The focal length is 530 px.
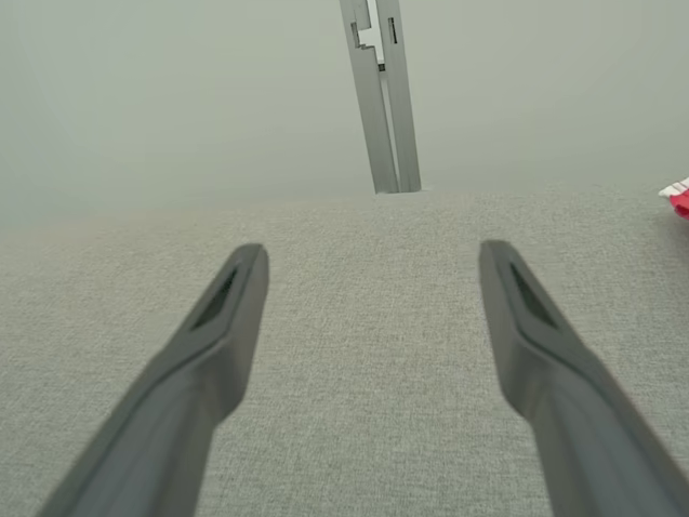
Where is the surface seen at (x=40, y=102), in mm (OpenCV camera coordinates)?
(-542, -278, 933)

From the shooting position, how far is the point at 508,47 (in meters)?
0.701

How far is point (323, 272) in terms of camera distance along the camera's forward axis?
40.4 centimetres

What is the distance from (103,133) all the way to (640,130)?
86.7 cm

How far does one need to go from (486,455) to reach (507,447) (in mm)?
11

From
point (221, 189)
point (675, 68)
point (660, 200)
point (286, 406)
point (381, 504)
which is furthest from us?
point (221, 189)

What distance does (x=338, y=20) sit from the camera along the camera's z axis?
737 millimetres

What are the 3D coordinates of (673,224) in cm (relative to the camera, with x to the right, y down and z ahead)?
(23.9, -2.5, 38.2)

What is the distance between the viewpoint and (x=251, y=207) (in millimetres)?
562

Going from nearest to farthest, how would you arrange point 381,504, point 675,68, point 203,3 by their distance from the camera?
1. point 381,504
2. point 675,68
3. point 203,3

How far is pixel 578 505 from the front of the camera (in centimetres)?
6.5

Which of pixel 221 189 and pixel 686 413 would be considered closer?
pixel 686 413

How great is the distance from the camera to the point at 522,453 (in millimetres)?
247

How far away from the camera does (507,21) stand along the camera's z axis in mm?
685

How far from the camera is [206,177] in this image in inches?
36.81

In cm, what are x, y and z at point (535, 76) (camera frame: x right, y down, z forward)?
(26.4, -25.0, 71.4)

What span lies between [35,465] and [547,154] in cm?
71.1

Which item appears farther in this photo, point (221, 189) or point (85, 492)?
point (221, 189)

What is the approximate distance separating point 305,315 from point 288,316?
1.2cm

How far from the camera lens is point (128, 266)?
47.9 cm

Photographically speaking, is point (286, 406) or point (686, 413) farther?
point (286, 406)

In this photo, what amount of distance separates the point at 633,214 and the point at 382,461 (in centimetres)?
28.2

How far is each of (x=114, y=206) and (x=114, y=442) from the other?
1.037 metres
